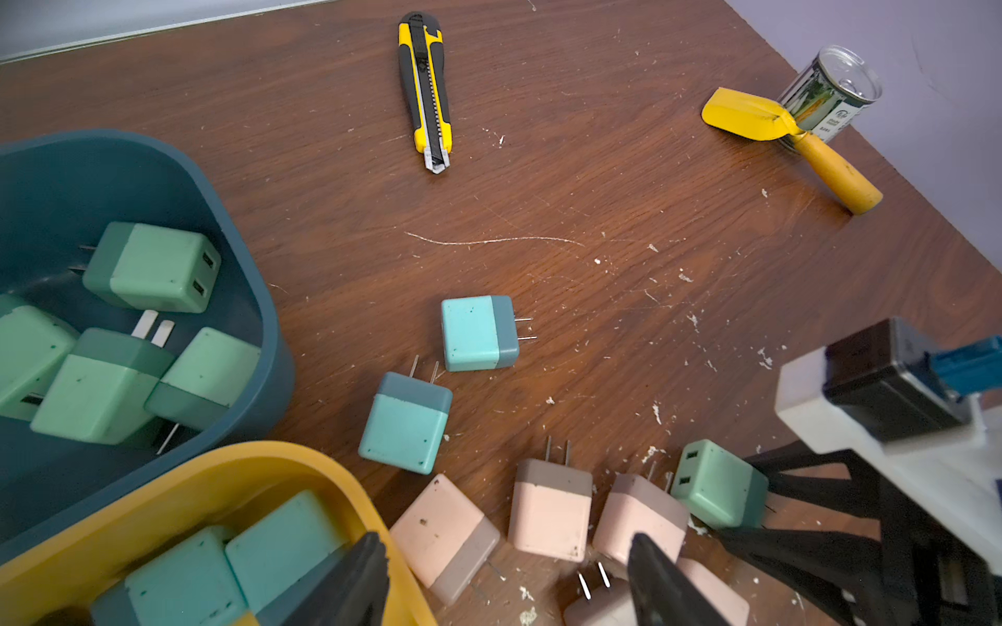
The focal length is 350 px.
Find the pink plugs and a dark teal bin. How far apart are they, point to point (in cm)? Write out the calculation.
Pink plugs: pixel (550, 509), depth ≈ 18.9 cm
Dark teal bin: pixel (163, 163), depth ≈ 17.7 cm
Offset in the image plane ≈ 25.9 cm
Depth offset = 18.9 - 17.7 = 1.2 cm
Straight-line distance = sqrt(offset in the image plane^2 + depth offset^2) = sqrt(25.9^2 + 1.2^2) = 25.9 cm
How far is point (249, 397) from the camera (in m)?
0.144
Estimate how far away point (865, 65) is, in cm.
36.8
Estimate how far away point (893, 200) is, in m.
0.411
